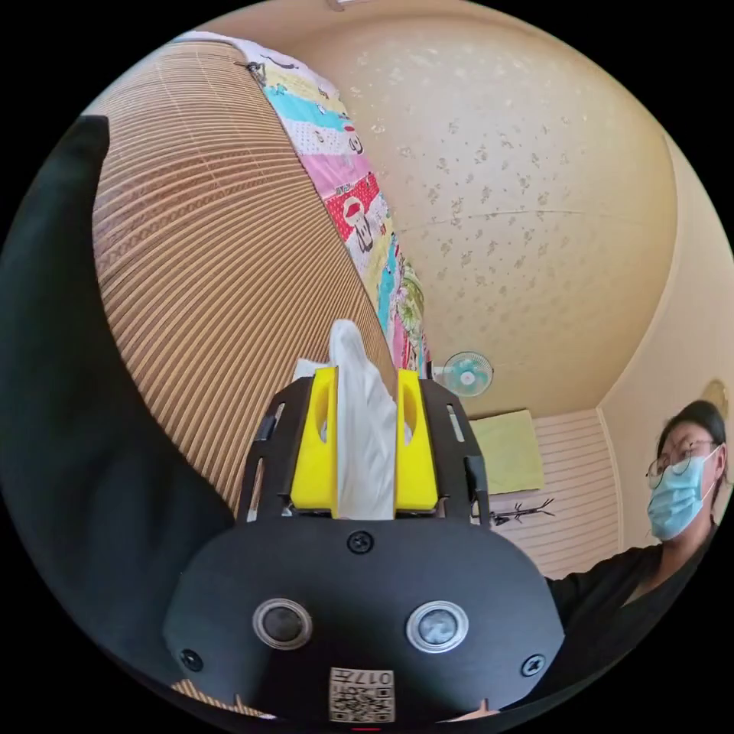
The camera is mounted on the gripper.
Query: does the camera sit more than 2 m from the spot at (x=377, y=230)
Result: nope
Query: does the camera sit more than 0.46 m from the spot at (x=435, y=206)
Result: yep
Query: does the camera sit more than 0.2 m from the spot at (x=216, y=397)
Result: nope
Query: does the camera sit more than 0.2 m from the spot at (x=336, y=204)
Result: yep
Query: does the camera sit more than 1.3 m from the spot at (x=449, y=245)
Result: nope
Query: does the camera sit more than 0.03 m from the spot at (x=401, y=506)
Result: yep
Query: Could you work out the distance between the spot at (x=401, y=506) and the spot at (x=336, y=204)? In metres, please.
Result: Just about 0.554 m.
